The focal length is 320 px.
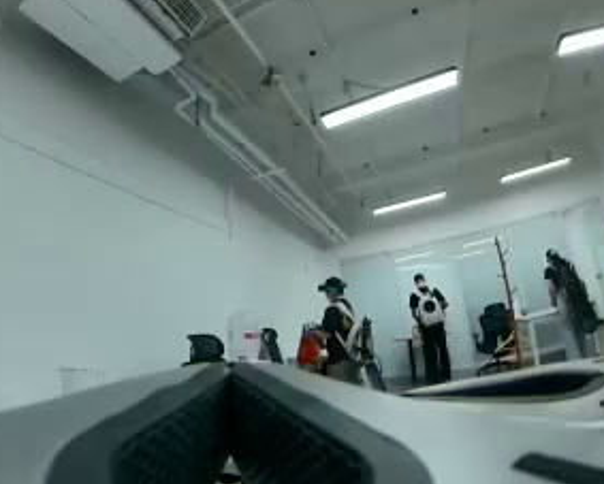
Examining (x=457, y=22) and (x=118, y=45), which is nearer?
(x=118, y=45)

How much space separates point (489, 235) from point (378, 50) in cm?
349.1

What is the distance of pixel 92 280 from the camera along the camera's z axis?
158.8 cm

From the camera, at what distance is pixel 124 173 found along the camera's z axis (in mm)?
1942

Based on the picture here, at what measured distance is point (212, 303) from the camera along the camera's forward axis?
2645mm

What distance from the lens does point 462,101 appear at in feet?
12.891

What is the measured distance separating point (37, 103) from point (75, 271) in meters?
1.030

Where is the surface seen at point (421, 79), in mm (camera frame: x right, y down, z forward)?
(967, -1217, 2334)

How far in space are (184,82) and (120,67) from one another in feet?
1.506

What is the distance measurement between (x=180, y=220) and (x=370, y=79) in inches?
98.61

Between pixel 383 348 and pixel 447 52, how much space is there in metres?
4.220

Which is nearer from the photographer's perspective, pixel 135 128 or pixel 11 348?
pixel 11 348

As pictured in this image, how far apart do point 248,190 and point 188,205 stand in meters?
1.171

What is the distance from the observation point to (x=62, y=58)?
4.971 ft

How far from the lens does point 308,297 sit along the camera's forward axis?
15.893 feet

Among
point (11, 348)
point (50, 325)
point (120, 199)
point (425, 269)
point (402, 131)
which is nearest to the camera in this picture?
point (11, 348)

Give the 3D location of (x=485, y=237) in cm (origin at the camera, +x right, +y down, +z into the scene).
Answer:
(290.3, -2.7, 502.1)

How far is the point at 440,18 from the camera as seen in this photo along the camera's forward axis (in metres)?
2.604

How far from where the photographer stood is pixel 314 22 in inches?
96.99

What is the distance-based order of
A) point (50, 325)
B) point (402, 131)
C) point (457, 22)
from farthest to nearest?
1. point (402, 131)
2. point (457, 22)
3. point (50, 325)

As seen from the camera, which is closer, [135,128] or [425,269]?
[135,128]

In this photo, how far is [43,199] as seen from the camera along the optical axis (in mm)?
1348

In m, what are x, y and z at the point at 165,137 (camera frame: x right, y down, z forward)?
(-1.121, -0.878, 2.429)
